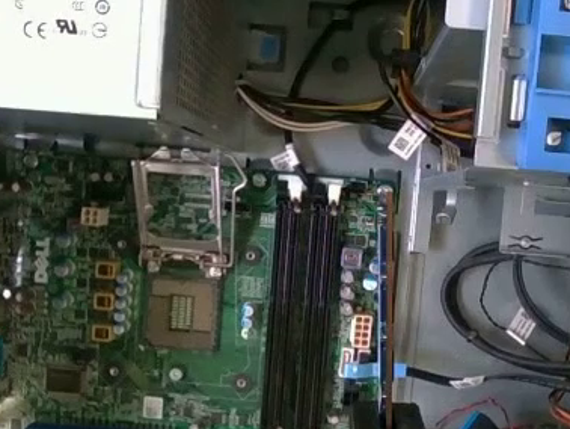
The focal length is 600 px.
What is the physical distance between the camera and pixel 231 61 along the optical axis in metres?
0.31

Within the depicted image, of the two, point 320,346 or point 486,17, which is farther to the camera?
point 320,346

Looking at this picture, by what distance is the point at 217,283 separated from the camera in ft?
1.14

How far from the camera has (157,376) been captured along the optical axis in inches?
13.90

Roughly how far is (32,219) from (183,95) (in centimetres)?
17.4

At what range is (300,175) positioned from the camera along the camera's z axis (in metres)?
0.33

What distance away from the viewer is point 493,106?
184mm

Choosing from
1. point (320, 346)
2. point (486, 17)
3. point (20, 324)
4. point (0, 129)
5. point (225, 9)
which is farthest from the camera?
point (20, 324)

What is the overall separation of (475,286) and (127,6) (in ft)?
0.80

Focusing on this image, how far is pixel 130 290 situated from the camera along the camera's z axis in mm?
352

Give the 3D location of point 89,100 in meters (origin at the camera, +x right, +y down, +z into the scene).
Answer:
(-0.064, -0.038, 0.206)

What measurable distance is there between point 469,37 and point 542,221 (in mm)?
126

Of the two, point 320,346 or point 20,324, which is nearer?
point 320,346

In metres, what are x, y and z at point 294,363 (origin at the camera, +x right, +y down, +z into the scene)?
(0.006, 0.085, 0.340)

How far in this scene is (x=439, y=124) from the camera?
306mm

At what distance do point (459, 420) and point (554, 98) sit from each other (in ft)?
0.77

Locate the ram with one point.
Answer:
(388,305)

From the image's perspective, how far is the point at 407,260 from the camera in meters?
0.35
